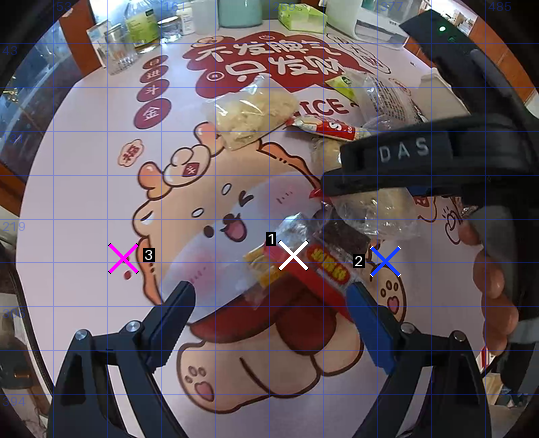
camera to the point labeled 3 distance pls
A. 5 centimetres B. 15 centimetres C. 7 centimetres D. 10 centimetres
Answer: B
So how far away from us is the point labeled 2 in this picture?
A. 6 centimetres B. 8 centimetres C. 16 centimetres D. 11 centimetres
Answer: C
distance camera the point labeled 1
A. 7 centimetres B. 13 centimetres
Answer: B
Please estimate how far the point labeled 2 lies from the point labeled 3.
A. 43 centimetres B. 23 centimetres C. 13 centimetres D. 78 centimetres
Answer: B
